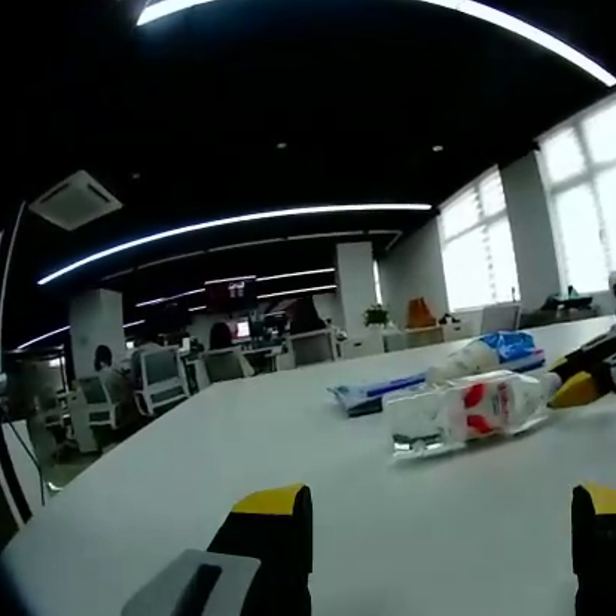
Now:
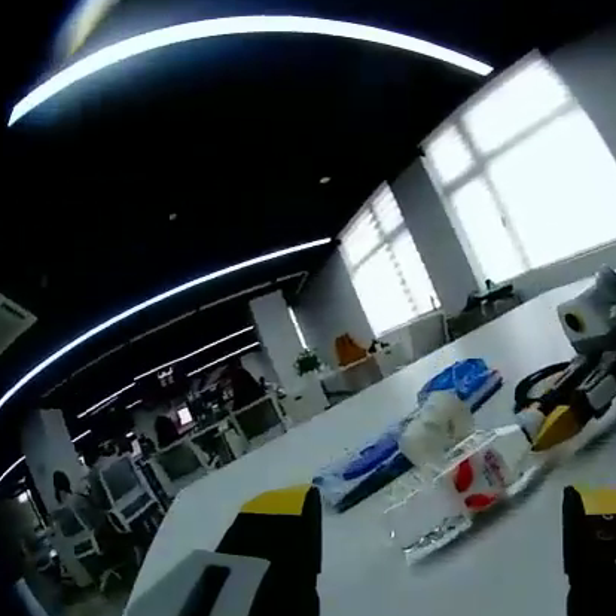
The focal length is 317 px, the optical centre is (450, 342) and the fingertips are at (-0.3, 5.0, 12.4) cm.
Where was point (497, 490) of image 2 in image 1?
[500, 422]
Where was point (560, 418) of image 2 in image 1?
[579, 384]
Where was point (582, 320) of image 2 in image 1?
out of view
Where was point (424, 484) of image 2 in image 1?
[436, 390]
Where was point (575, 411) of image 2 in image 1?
[595, 381]
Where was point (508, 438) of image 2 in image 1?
[526, 383]
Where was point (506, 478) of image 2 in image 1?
[511, 414]
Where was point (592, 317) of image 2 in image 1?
out of view
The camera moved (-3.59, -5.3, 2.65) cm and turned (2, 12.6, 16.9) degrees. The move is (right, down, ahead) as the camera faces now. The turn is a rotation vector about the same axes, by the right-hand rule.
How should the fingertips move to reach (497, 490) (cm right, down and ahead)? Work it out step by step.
In image 1: (500, 422)
Lens distortion: too large to triangulate
Depth ≈ 24.7 cm
Right of the camera ≈ 4.0 cm
Down from the camera ≈ 12.6 cm
Offset = (right, down, depth) − fingertips = (4.0, 12.6, 24.7) − (-0.3, 5.0, 12.4) = (4.3, 7.6, 12.3) cm
Between the fingers? no
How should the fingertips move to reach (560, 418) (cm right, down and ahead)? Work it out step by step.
In image 1: (579, 384)
Lens distortion: too large to triangulate
Depth ≈ 26.4 cm
Right of the camera ≈ 9.8 cm
Down from the camera ≈ 6.8 cm
Offset = (right, down, depth) − fingertips = (9.8, 6.8, 26.4) − (-0.3, 5.0, 12.4) = (10.1, 1.8, 14.0) cm
Between the fingers? no
